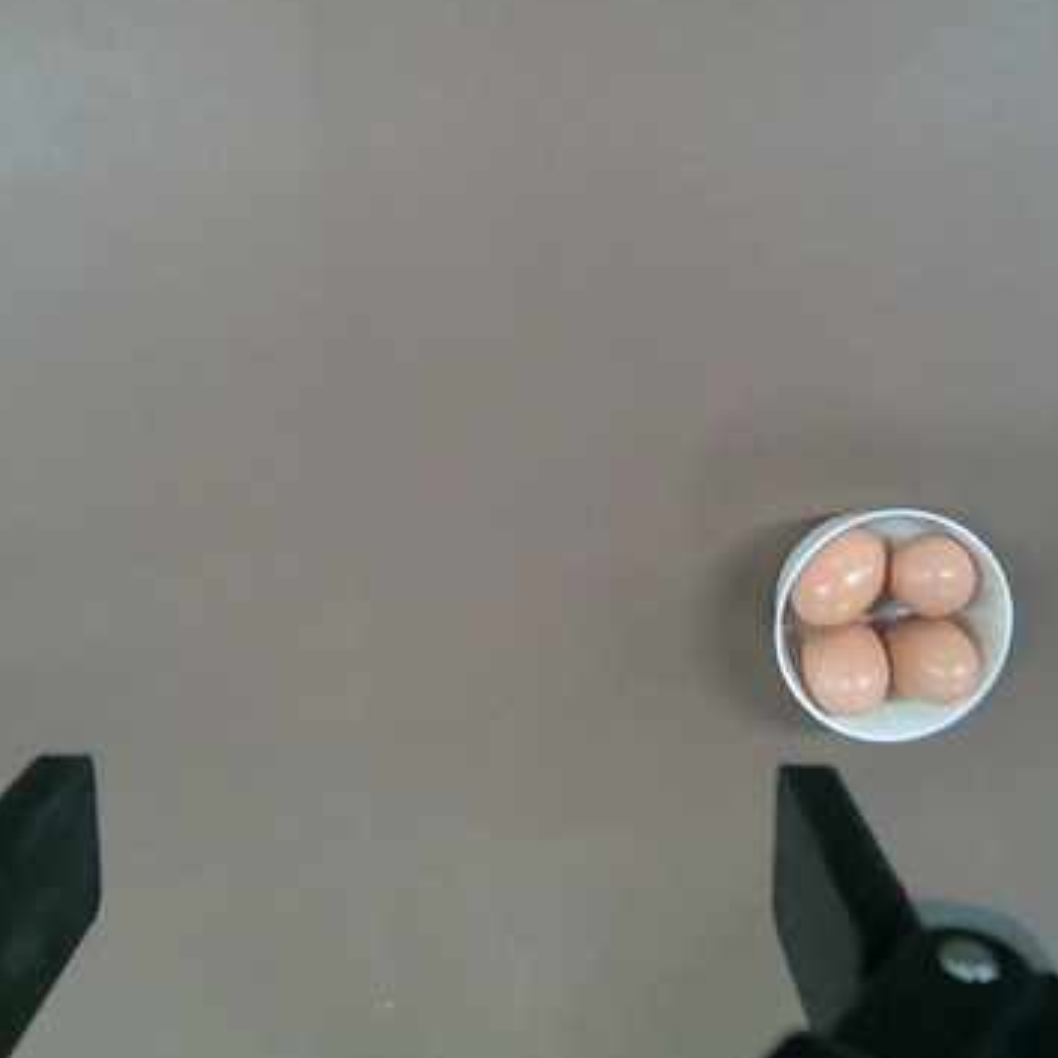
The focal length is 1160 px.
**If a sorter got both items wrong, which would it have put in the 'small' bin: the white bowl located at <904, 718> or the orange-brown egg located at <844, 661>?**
the white bowl

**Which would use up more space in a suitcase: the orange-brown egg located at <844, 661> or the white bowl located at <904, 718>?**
the white bowl

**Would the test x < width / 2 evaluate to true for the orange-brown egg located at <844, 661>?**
no

